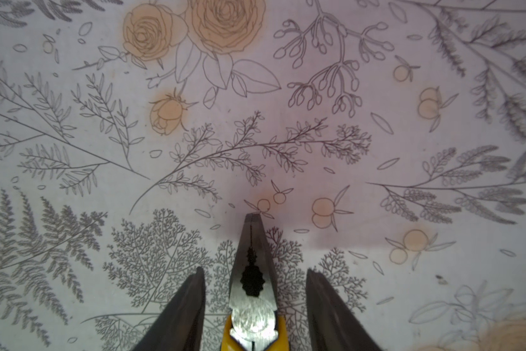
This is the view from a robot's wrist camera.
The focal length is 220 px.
Operator: Is the pliers located at column 254, row 340 higher or lower than the gripper's aim point in the wrist camera, and by what distance? Roughly is fine. Write numbers in words.
Robot: Twenty-six millimetres down.
